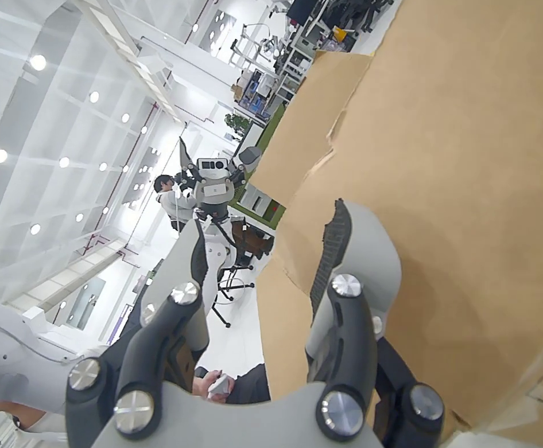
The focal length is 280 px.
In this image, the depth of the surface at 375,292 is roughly 97 mm.
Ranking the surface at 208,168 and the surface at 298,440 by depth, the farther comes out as the surface at 208,168.
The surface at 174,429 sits 60 mm from the camera.
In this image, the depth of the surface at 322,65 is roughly 406 mm.
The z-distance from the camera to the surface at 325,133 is 386 mm.
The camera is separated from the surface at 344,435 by 62 mm.
